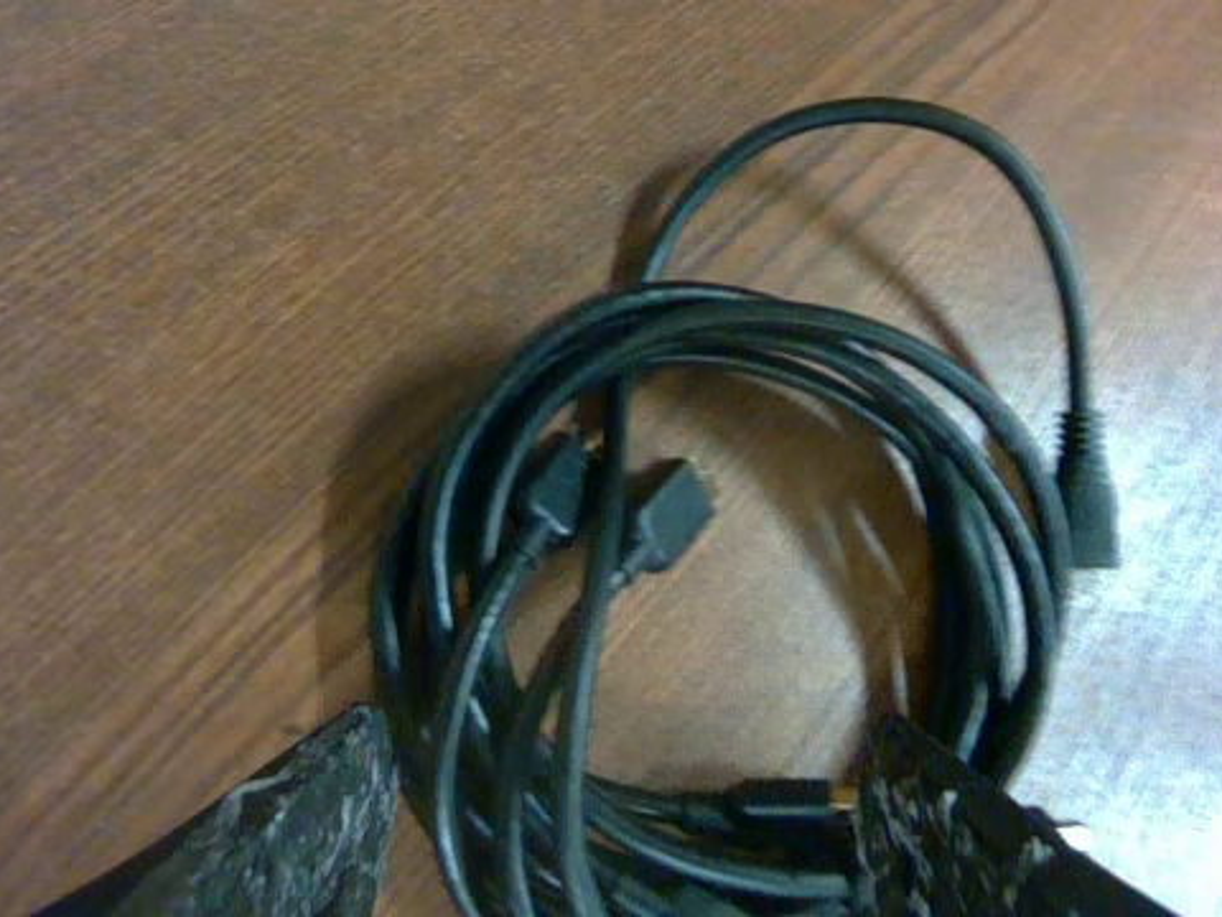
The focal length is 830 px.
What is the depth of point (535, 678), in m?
0.153
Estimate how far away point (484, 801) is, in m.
0.150
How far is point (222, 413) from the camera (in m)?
0.163
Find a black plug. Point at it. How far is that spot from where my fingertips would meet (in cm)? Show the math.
Where the fingertips would meet: at (636, 753), depth ≈ 9.5 cm
Black plug: at (1085, 472), depth ≈ 20.7 cm
Ahead = object depth − fingertip depth = 20.7 − 9.5 = 11.2 cm
Right of the fingertips ≈ 11.2 cm
Down from the fingertips ≈ -3.1 cm
Total distance = √(ahead² + right² + down²) = √(11.2² + 11.2² + (-3.1)²) = 16.1 cm
